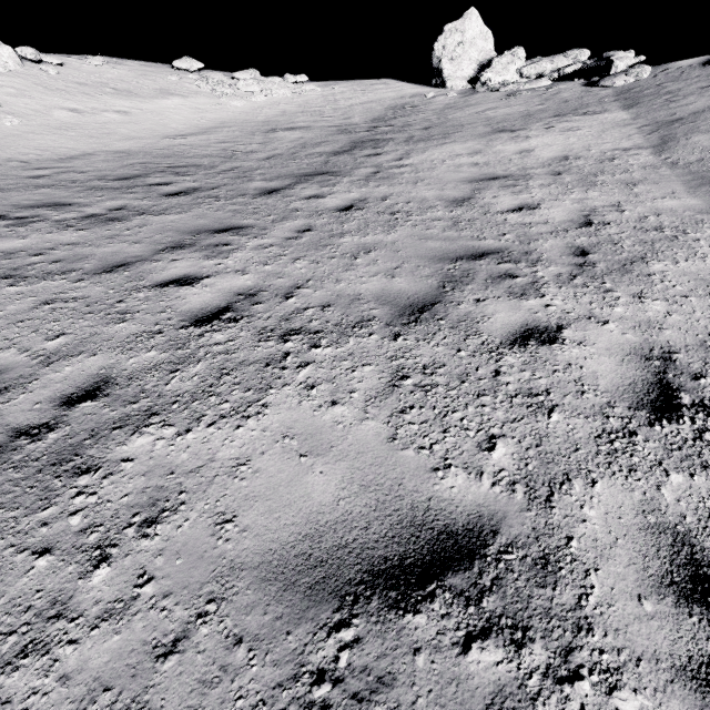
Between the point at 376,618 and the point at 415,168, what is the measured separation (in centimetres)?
963

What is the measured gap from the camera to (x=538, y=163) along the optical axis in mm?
8578

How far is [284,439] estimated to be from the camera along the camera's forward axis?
8.13ft

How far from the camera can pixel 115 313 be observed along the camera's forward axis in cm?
388

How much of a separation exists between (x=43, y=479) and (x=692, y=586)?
371cm

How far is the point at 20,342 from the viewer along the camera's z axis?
136 inches

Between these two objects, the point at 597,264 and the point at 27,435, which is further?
the point at 597,264

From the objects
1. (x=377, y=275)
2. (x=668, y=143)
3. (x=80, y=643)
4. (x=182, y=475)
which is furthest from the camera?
(x=668, y=143)

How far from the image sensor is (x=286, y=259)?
16.4 ft

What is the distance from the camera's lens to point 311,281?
174 inches

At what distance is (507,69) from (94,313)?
68.9 ft

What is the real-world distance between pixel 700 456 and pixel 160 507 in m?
3.43

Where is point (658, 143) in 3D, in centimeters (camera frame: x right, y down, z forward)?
(743, -517, 869)

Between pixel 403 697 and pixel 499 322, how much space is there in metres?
2.97

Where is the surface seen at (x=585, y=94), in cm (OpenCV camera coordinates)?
(843, -953, 1300)

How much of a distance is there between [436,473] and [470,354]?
128 centimetres

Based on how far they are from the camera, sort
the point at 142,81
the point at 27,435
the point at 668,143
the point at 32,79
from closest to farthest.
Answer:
1. the point at 27,435
2. the point at 668,143
3. the point at 32,79
4. the point at 142,81

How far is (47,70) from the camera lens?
15.9m

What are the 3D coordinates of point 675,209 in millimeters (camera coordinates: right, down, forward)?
(5350, -2438, 5934)

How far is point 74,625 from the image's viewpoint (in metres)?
1.66

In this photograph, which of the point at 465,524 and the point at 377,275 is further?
the point at 377,275

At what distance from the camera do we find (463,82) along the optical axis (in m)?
17.5
